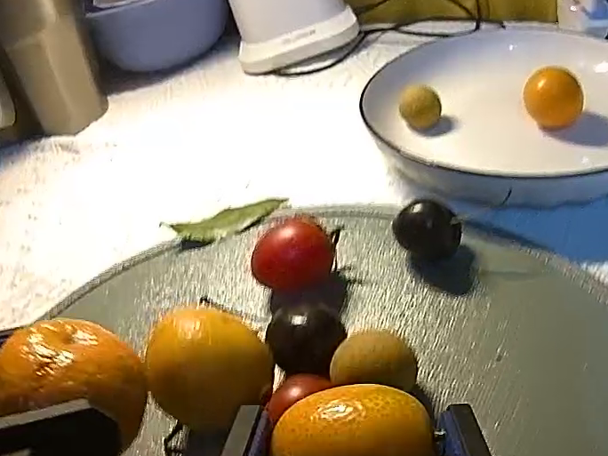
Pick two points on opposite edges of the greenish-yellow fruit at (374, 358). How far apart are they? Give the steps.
True size ≈ 2.7 cm
Edge pixels: (334, 356), (418, 362)
Size in the image = √((418 − 334)² + (362 − 356)²) = 84 px
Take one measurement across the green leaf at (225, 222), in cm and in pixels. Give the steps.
True size ≈ 5.3 cm
Edge pixels: (173, 236), (274, 211)
Size in the image = √((274 − 173)² + (236 − 211)²) = 104 px
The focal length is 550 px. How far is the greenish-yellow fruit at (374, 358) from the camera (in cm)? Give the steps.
Depth = focal length × true size / size in the image = 550 × 2.7 / 84 = 17.7 cm
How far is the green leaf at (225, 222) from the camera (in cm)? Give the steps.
Depth = focal length × true size / size in the image = 550 × 5.3 / 104 = 28.0 cm
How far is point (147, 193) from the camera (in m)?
0.317
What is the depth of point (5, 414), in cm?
11.5
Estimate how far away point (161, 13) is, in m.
0.401
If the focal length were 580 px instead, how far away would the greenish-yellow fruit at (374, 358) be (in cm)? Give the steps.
Depth = focal length × true size / size in the image = 580 × 2.7 / 84 = 18.6 cm
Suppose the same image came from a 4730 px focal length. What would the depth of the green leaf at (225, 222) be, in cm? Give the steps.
Depth = focal length × true size / size in the image = 4730 × 5.3 / 104 = 241.0 cm
